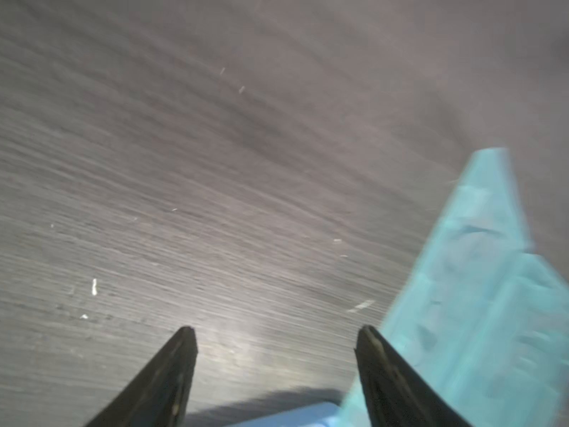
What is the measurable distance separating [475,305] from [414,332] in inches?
2.84

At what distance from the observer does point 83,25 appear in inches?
4.49

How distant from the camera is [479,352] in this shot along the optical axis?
0.827 ft

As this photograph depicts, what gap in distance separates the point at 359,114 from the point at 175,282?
0.166m

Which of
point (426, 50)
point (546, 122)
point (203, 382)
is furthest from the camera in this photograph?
point (546, 122)

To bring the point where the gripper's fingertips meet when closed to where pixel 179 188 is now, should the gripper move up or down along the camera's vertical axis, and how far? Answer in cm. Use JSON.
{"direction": "up", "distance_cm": 6.2}

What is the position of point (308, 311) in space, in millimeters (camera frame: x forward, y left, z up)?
(184, -17, -69)

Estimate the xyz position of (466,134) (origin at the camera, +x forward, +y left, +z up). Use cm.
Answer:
(21.2, -15.3, 6.3)

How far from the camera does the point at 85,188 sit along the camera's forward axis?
0.124m

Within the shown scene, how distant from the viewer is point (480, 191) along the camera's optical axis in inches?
8.90

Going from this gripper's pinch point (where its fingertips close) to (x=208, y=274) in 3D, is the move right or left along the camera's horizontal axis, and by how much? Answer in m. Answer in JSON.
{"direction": "left", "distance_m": 0.044}

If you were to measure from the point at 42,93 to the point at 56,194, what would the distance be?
4.8 cm

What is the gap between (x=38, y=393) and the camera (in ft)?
0.431

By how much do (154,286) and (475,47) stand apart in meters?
0.300

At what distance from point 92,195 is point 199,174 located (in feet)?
0.192

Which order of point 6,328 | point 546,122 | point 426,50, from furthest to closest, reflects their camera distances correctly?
point 546,122 > point 426,50 > point 6,328

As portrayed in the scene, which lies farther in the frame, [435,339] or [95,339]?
[435,339]

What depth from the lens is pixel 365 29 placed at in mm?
170

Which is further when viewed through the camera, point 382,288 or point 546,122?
point 546,122

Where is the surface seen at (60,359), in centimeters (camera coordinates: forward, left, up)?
(13.2, 13.1, -8.0)

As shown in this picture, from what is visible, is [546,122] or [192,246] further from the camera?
[546,122]

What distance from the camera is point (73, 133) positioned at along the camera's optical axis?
0.388 ft

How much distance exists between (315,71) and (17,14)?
0.160 meters

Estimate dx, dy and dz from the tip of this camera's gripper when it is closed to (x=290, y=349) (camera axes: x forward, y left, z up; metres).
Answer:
(0.087, -0.010, -0.048)

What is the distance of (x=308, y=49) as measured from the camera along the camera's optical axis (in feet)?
0.515

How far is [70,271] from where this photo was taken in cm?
12.7

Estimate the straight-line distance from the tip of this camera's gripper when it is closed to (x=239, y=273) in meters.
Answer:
0.070
